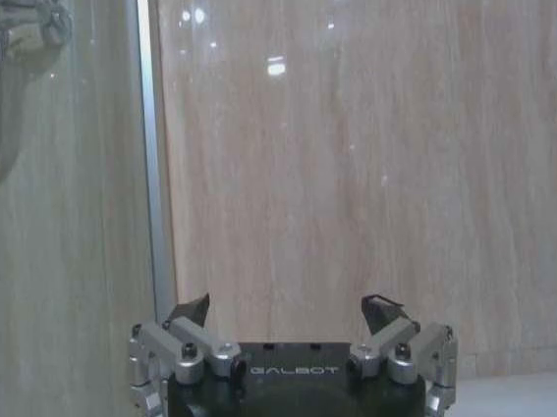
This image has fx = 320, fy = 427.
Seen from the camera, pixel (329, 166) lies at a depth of 570 millimeters.
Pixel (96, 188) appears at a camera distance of 626 millimeters.
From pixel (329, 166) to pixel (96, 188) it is 460 millimeters.
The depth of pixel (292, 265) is 566 millimeters.
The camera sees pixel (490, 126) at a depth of 557 millimeters.
